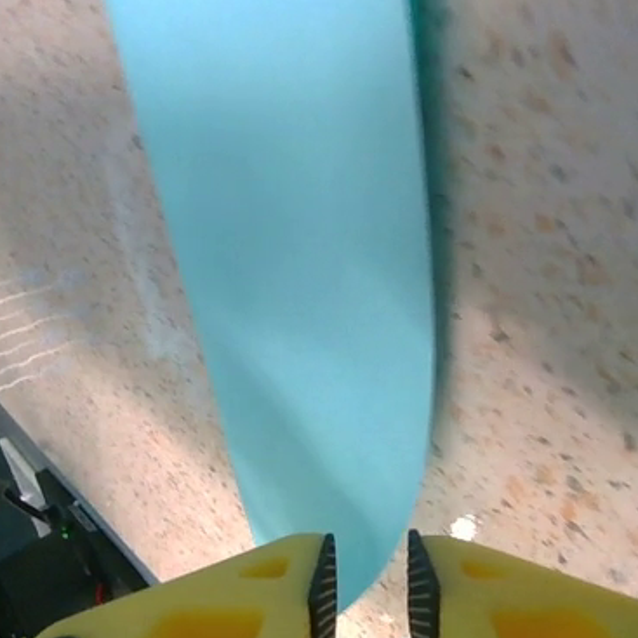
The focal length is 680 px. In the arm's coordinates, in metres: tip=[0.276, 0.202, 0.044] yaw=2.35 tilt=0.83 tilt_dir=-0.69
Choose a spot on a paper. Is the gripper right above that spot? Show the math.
Paper: pixel (291, 202)
Going straight down, the gripper lands at: (541, 435)
Error right in the image ≈ -0.066 m
Error up in the image ≈ 0.024 m
Image right, in the arm's axes = (cos(yaw), sin(yaw)) = (cos(2.35), sin(2.35)) = (-0.703, 0.711)
Image up, in the arm's axes = (-sin(yaw), cos(yaw)) = (-0.711, -0.703)
Move = error right · image right + error up · image up = -0.066 · (-0.703, 0.711) + 0.024 · (-0.711, -0.703) = (0.029, -0.064) m
New position = tip + move = (0.276, 0.202) + (0.029, -0.064) = (0.305, 0.138) m
Length of the move = √(0.029² + (-0.064)²) = 0.070 m
Lined up (within 0.02 m)? 0.070 ≥ 0.02, so no
